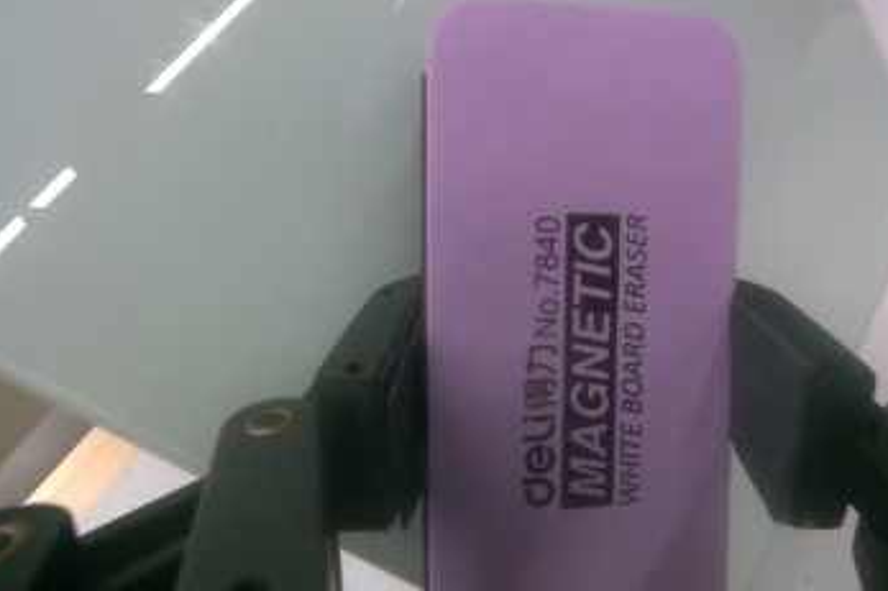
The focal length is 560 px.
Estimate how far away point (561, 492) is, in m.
0.079
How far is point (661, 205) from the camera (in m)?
0.081
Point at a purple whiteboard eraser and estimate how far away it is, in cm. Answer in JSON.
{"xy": [582, 93], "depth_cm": 7.9}
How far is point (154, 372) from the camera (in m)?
0.085
